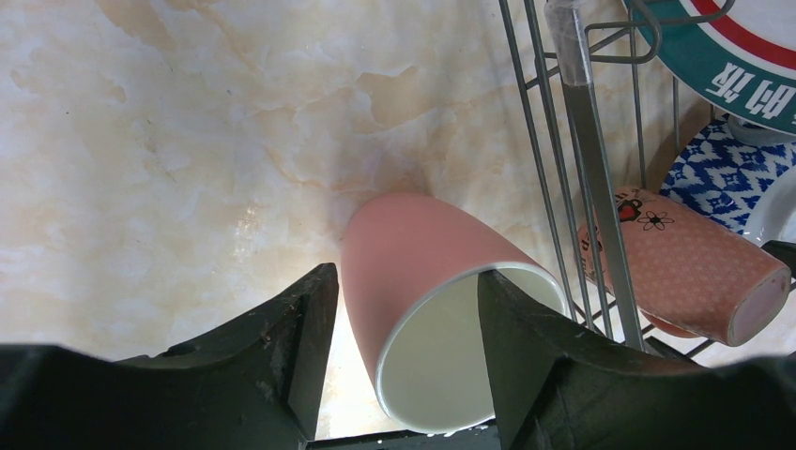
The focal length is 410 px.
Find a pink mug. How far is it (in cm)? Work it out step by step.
Location: (419, 246)
Opposite edges: (374, 389), (485, 224)
Apparent size = sqrt((485 - 374)^2 + (389 - 224)^2) = 199 px
Physical size: about 7.8 cm
Depth = focal length * physical size / apparent size = 410 * 7.8 / 199 = 16.1 cm
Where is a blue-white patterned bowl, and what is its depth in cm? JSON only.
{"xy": [730, 180], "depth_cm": 24.0}
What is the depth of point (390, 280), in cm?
14.7
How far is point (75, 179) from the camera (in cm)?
17.2
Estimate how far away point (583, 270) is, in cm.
28.1
